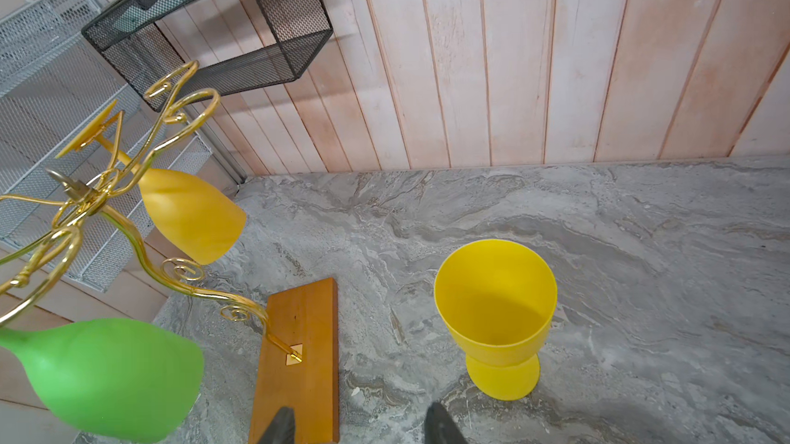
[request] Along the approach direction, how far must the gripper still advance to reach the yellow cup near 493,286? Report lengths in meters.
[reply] About 0.176 meters.
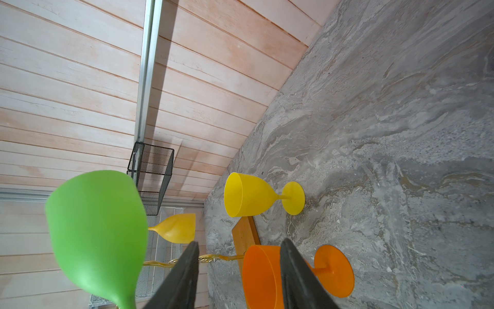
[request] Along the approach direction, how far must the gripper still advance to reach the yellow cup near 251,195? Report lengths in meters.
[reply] About 0.200 meters.
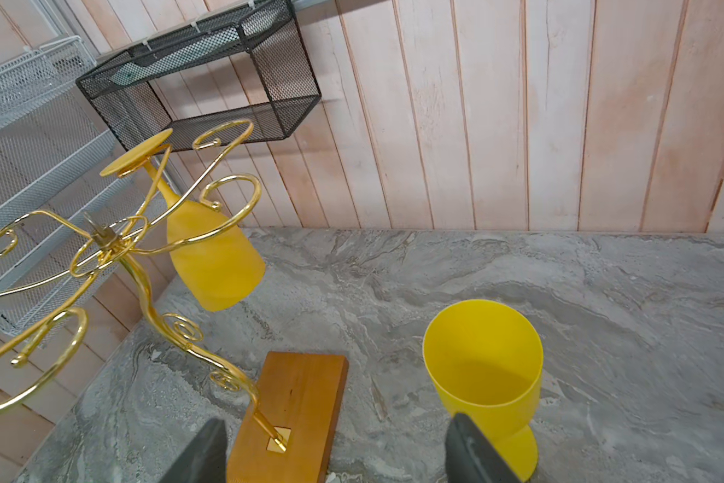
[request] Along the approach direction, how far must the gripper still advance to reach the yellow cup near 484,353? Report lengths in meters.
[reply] About 0.184 meters.
